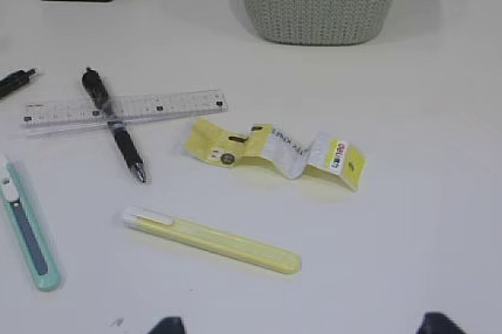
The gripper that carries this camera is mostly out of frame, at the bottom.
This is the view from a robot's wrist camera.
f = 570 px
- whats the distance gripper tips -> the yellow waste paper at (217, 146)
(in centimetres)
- 35.2 centimetres
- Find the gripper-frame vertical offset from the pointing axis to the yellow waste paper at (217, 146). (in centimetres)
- 6.9 centimetres down
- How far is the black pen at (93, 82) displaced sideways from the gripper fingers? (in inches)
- 6.6 inches left
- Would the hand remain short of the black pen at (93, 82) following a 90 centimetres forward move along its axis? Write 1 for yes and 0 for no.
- 0
